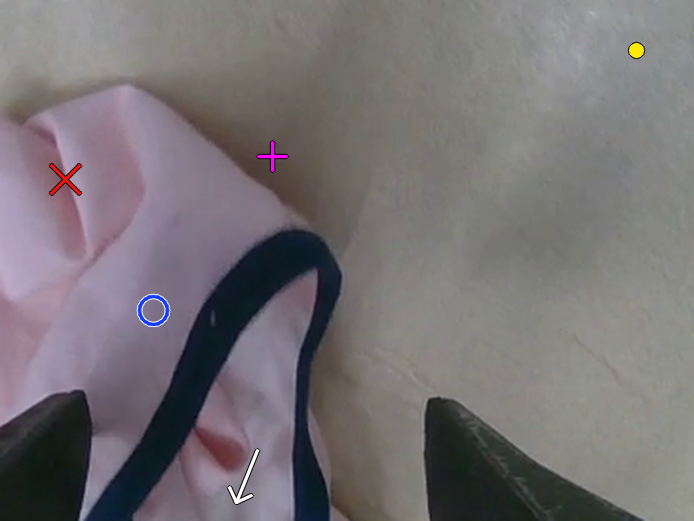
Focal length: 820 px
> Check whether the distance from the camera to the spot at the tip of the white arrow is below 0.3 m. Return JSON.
{"estimate": true}
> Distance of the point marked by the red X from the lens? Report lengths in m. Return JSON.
{"estimate_m": 0.157}
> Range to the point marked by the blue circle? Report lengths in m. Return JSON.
{"estimate_m": 0.153}
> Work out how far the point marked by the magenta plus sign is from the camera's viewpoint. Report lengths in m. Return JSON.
{"estimate_m": 0.164}
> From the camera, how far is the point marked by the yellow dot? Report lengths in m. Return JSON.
{"estimate_m": 0.148}
